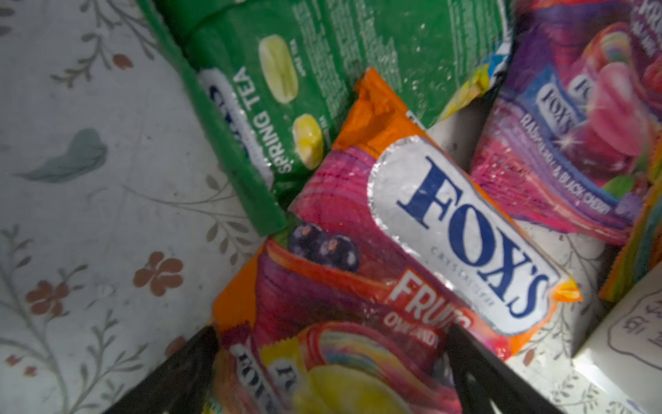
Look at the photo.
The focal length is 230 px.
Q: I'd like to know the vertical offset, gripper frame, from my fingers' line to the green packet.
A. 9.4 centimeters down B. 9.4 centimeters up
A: B. 9.4 centimeters up
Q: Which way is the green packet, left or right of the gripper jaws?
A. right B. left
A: B. left
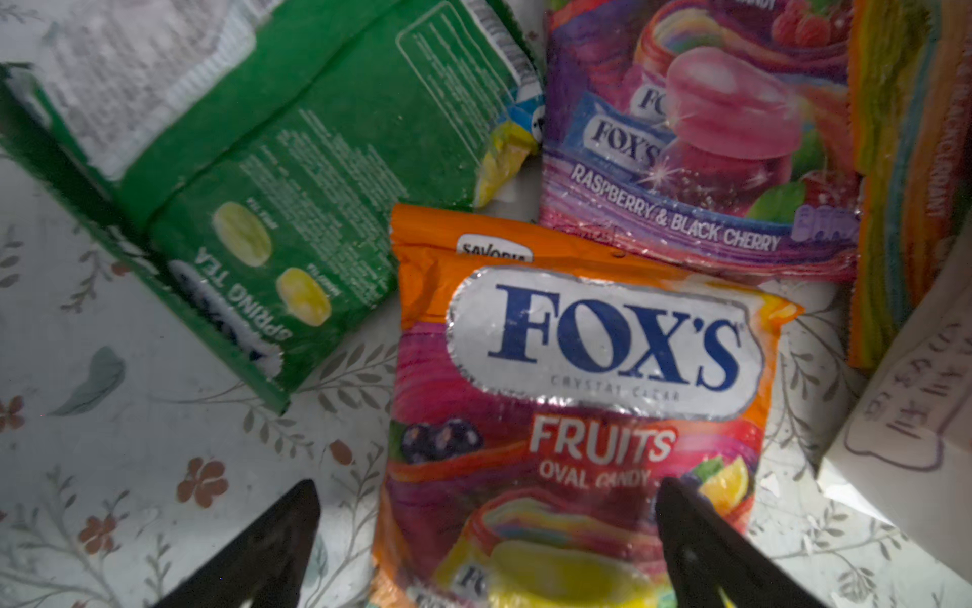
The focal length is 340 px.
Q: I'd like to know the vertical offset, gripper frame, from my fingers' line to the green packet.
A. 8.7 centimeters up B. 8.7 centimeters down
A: A. 8.7 centimeters up
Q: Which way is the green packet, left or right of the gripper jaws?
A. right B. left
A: B. left
